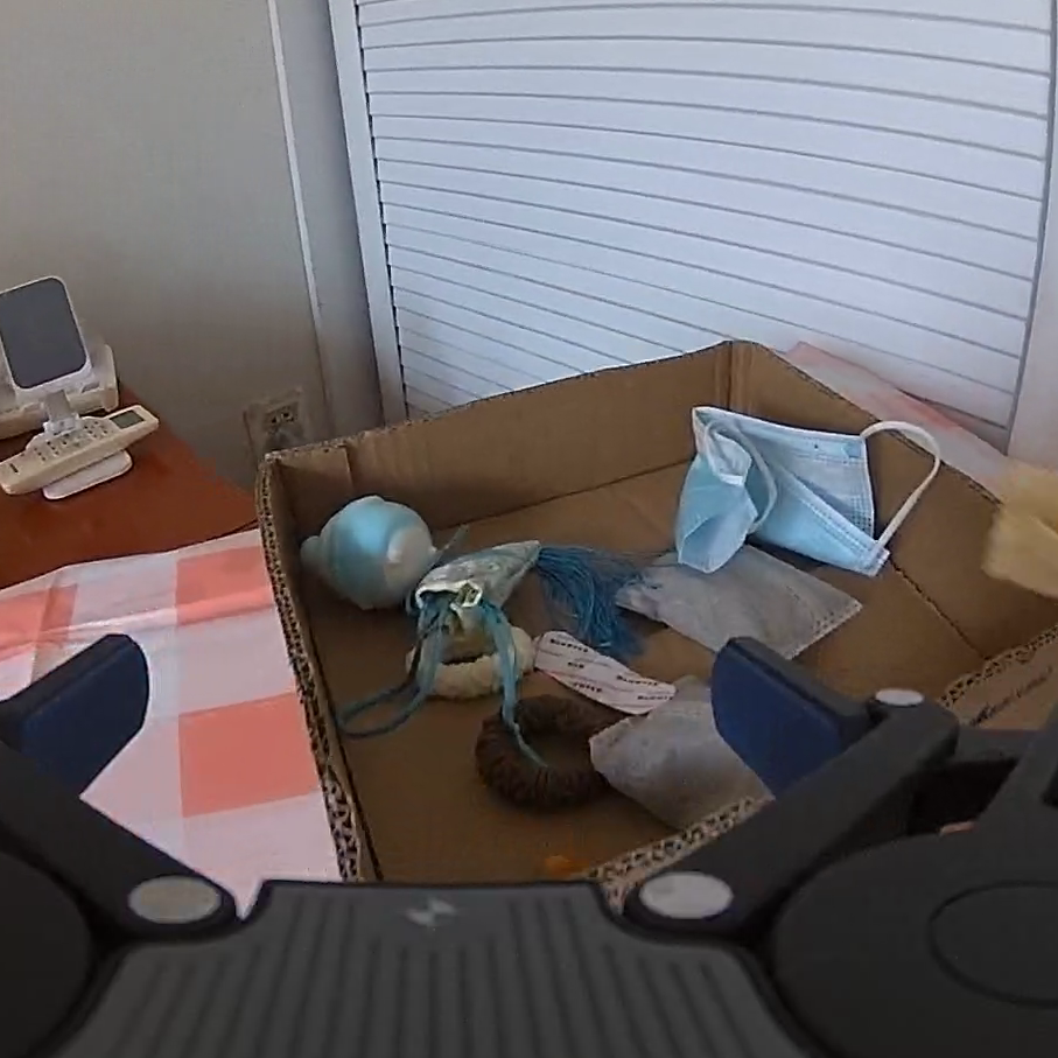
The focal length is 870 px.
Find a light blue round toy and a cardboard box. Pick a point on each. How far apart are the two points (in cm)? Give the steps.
Light blue round toy: at (371, 552), depth ≈ 34.4 cm
Cardboard box: at (566, 462), depth ≈ 42.6 cm
Offset across the image ≈ 9.7 cm
Depth offset = 42.6 − 34.4 = 8.2 cm
Distance = √(offset across the image² + depth offset²) = √(9.7² + 8.2²) = 12.7 cm
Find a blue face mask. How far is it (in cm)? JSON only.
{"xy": [773, 468], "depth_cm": 35.2}
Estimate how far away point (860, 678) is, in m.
0.29
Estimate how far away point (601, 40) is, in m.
0.62
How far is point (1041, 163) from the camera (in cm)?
39.1
